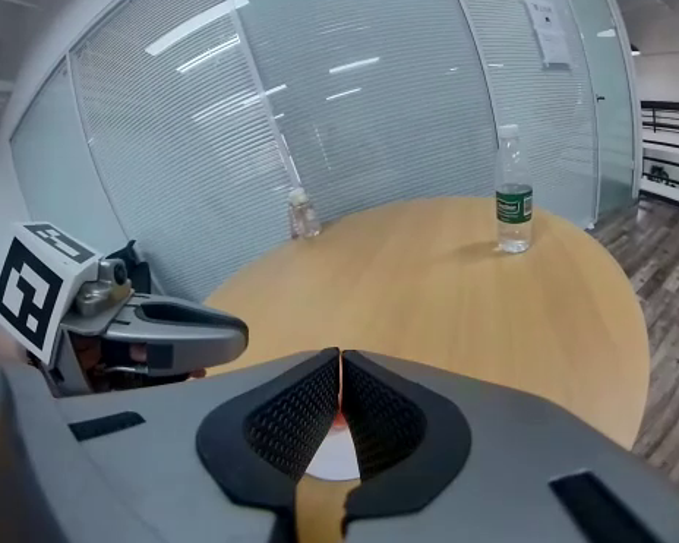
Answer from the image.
Between the point at (409,85) and the point at (161,201), the one that comes first in depth is the point at (409,85).
The segment joining the point at (409,85) and the point at (179,275) has a length of 61.0 inches.
Along the camera's viewing axis, the point at (204,128) is 30.7 inches out.
The point at (329,72) is at a depth of 28.1 inches.
